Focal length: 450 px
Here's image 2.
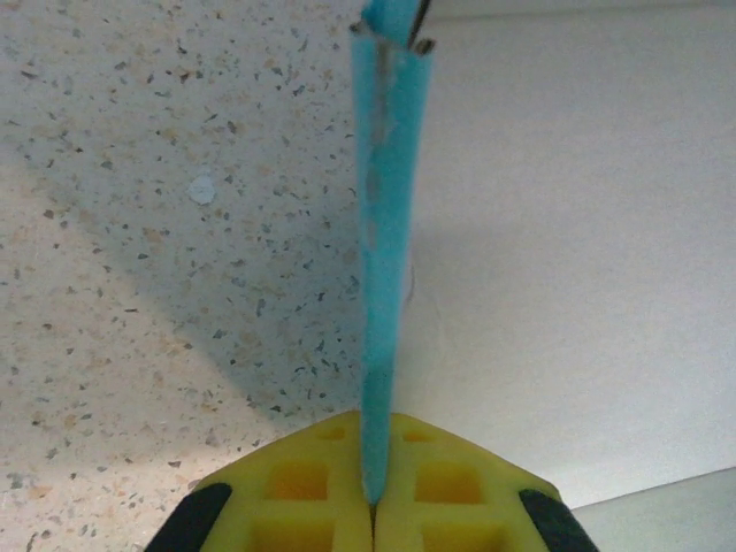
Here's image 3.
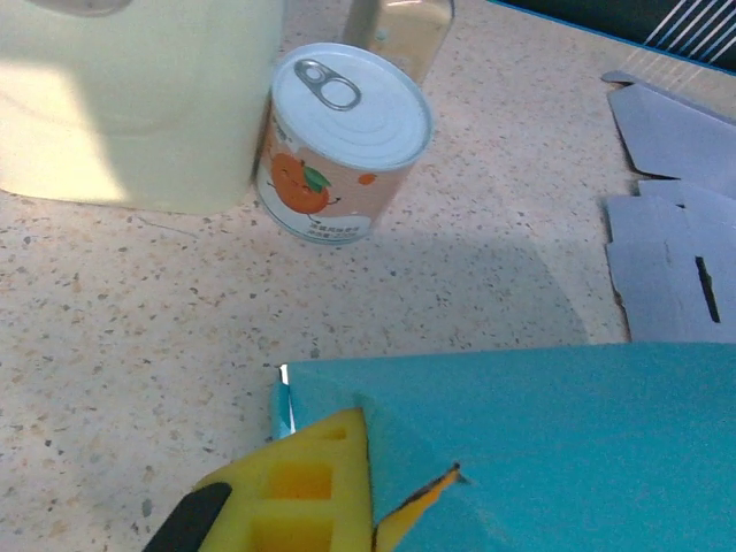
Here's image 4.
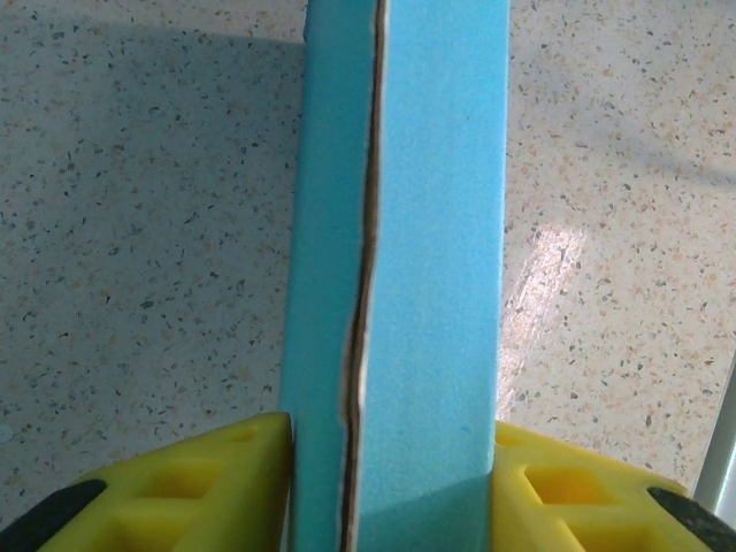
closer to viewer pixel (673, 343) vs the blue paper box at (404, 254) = the blue paper box at (404, 254)
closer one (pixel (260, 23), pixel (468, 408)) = pixel (468, 408)
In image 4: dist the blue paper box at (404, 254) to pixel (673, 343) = 7.9 inches
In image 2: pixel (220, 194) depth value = 5.0 inches
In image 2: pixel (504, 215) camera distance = 5.4 inches
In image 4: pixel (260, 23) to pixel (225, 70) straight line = 1.1 inches
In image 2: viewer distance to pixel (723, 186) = 5.9 inches
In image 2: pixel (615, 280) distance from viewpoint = 5.6 inches
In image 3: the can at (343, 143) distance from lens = 7.4 inches
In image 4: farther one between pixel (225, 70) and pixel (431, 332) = pixel (225, 70)
